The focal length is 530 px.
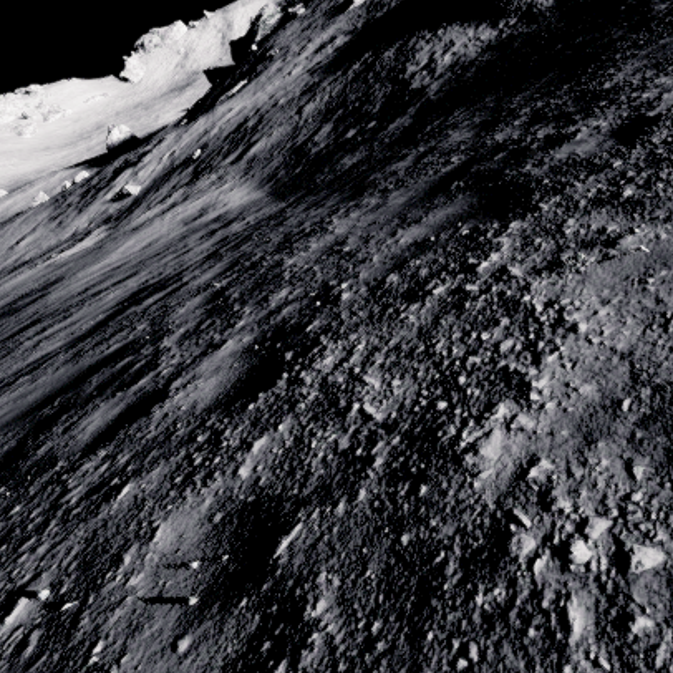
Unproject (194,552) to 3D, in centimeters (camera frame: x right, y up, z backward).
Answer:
(-48, -75, -192)

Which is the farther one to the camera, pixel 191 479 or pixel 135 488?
pixel 135 488

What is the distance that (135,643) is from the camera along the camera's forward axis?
66.0 inches

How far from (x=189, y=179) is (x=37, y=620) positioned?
82.1 ft

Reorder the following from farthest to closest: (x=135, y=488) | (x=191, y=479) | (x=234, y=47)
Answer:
(x=234, y=47)
(x=135, y=488)
(x=191, y=479)

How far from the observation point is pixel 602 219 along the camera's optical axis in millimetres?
2668

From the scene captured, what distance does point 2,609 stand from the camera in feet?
7.25

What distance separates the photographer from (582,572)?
45.4 inches

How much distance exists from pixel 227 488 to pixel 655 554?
1.56 m

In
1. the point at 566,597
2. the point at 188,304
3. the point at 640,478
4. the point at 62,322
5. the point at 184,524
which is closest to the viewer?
the point at 566,597

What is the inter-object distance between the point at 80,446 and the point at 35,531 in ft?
2.78

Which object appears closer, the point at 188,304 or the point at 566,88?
the point at 188,304

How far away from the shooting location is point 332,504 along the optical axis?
178 centimetres

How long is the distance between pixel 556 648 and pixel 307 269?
4.07m

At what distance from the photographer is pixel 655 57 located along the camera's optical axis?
587 cm

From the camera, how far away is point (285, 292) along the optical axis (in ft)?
14.7

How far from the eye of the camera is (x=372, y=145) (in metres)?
12.9

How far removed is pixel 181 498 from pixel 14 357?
24.3ft

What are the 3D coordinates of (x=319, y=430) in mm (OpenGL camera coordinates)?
(-62, -386, -2222)

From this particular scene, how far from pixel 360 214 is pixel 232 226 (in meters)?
6.79

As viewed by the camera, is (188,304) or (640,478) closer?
(640,478)

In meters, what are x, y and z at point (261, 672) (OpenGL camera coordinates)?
(-0.18, -0.84, -1.36)

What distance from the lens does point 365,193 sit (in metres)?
7.28
